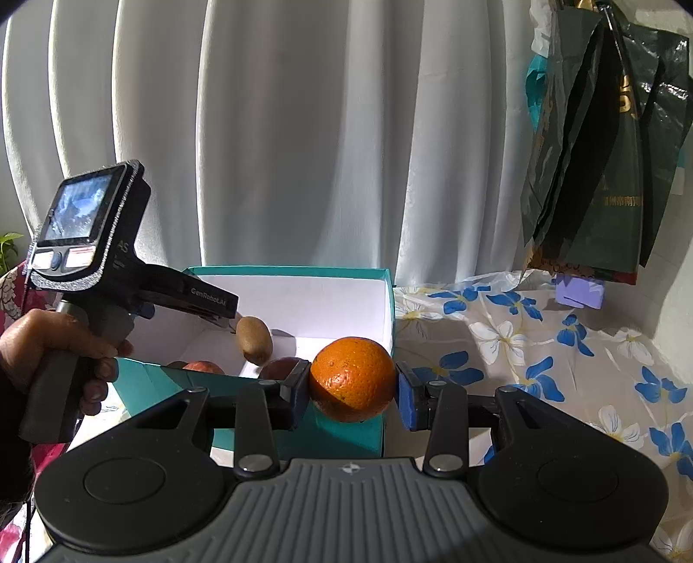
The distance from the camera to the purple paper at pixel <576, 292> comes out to 383 millimeters.
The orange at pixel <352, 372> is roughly 33 millimeters across.
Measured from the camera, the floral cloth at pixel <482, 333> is 447 millimeters away.
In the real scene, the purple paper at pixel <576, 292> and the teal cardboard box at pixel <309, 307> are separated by 383 millimeters, point to point.
